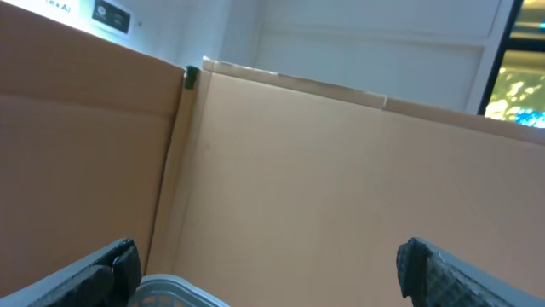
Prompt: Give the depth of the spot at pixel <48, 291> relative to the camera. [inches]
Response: 2.4 in

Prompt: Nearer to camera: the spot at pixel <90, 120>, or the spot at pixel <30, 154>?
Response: The spot at pixel <30, 154>

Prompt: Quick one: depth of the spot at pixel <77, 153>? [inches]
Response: 21.8 in

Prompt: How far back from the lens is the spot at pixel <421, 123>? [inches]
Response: 24.2 in

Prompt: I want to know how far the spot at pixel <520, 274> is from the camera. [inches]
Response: 21.5 in

